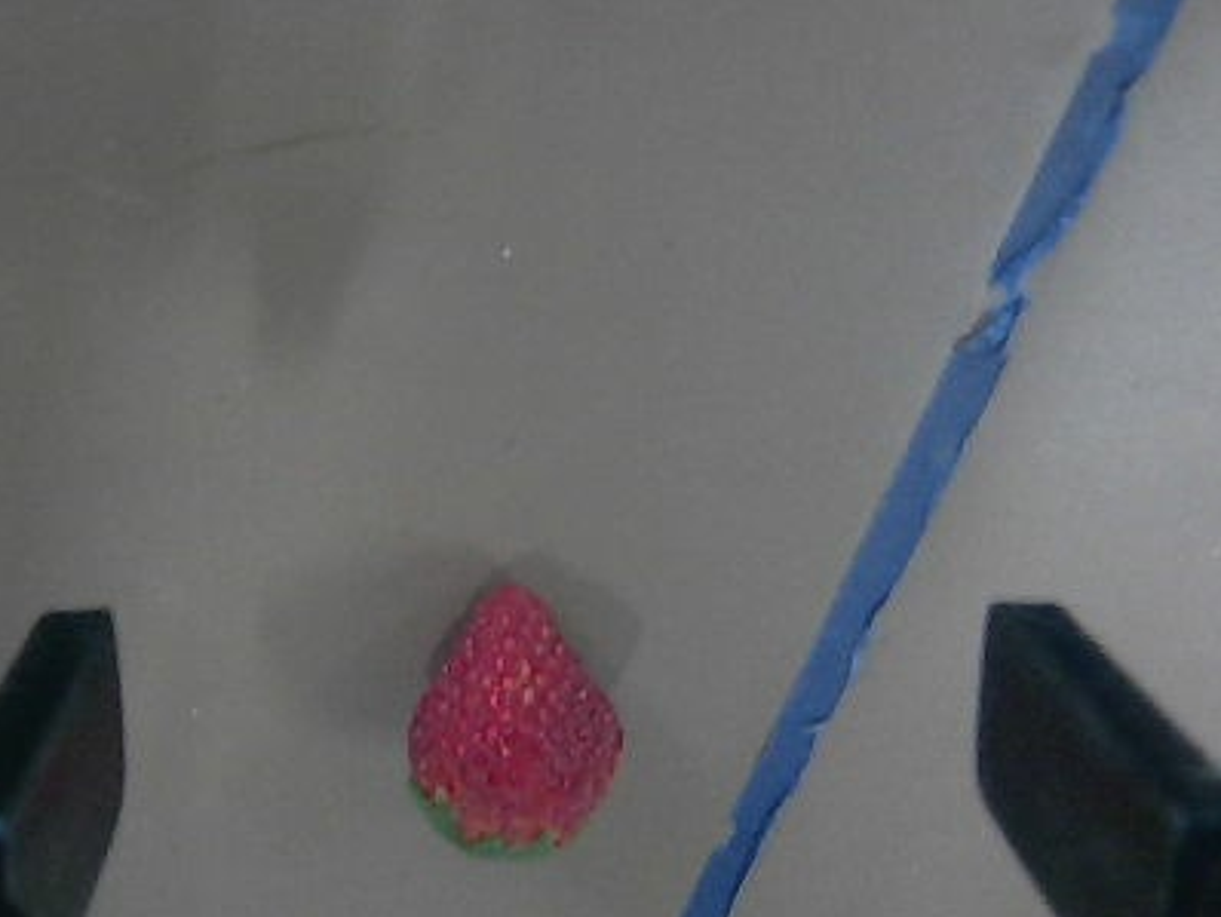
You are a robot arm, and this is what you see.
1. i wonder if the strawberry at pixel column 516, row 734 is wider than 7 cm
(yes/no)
No.
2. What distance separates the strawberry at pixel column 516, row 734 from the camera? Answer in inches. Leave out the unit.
8.2
